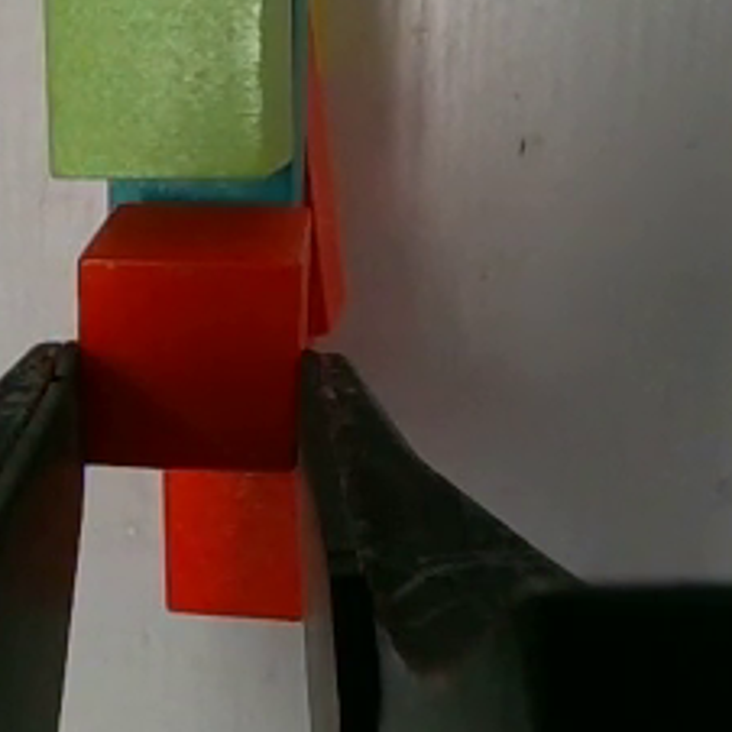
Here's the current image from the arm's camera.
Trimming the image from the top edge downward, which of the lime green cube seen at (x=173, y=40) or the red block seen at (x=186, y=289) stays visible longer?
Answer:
the red block
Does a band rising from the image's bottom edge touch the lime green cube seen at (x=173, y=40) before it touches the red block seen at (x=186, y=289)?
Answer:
no
